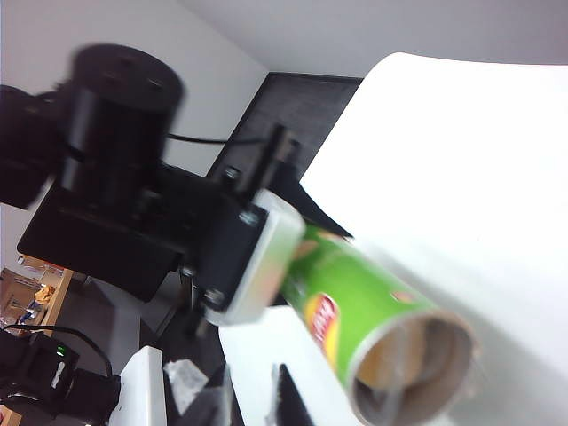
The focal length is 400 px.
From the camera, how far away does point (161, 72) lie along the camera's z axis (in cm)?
23.4

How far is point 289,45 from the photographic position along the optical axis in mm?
2258

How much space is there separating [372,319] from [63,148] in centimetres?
19.4

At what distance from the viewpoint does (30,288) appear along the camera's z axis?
2154 mm

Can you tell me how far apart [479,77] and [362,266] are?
26.7 centimetres

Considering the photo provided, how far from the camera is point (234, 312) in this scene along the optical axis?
21.5 centimetres

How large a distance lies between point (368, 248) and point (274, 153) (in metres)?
0.17

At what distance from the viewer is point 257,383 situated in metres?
0.46

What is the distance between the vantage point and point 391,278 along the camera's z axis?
0.753ft

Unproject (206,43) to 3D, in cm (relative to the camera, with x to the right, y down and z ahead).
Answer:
(-61.2, -124.7, 299.6)

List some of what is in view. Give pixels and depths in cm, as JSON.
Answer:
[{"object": "white desk", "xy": [461, 177], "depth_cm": 35.5}, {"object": "tub", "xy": [356, 297], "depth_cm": 21.6}]

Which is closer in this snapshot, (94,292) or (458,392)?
(458,392)

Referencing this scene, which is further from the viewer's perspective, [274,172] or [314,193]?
[314,193]

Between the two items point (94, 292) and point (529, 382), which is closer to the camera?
point (529, 382)

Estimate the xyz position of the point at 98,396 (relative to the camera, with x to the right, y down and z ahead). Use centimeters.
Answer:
(-24.8, 24.1, 52.9)

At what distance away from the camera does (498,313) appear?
0.894 feet

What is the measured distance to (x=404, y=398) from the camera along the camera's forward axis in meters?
0.23

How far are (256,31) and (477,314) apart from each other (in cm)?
242.6
